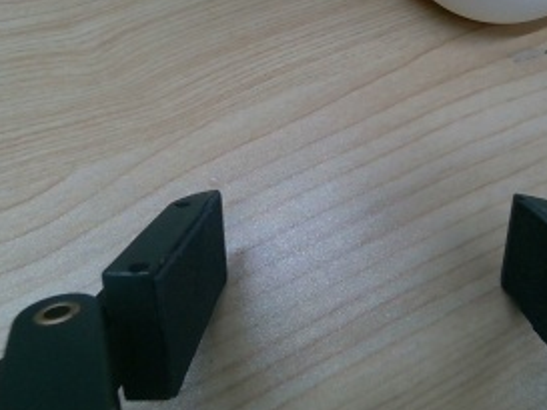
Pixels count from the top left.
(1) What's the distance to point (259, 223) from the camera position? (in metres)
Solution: Roughly 0.115 m from the viewpoint.
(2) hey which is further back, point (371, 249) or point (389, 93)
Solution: Point (389, 93) is the more distant one.
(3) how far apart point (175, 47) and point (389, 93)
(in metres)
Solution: Roughly 0.072 m.
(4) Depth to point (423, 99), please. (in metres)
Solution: It's about 0.129 m away.
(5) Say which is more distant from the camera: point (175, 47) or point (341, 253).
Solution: The farther one is point (175, 47).
